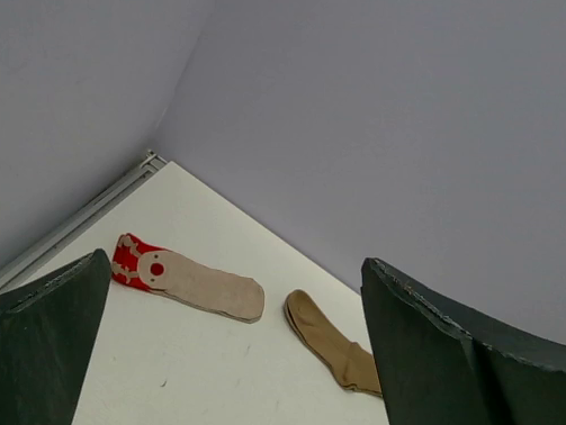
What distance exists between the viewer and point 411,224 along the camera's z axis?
771mm

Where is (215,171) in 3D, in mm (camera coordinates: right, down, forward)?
(-129, -78, 833)

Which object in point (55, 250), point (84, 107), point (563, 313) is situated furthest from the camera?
point (563, 313)

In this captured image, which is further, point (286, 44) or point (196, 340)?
point (286, 44)

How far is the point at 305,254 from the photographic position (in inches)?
34.21

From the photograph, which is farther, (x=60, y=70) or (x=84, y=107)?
(x=84, y=107)

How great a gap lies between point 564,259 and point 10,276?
0.82 meters

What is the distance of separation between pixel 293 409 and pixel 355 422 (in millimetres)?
109

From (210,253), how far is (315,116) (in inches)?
11.22

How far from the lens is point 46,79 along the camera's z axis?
398 mm

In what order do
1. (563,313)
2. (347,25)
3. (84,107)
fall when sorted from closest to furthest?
(84,107)
(347,25)
(563,313)

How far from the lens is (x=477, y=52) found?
23.99 inches

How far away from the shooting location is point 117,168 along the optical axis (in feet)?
2.46

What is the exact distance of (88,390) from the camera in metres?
0.49

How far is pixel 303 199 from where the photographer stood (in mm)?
808

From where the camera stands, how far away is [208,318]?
0.65 m

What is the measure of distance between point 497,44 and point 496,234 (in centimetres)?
30.0

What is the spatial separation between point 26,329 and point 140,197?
67.1 cm

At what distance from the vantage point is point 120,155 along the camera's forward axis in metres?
0.72

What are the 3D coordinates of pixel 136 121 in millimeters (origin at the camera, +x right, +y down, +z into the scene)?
(-235, -145, 691)

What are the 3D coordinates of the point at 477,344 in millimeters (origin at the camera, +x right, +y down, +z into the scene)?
(34, 23, 79)

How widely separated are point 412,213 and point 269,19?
0.39m

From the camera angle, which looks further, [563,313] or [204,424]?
[563,313]
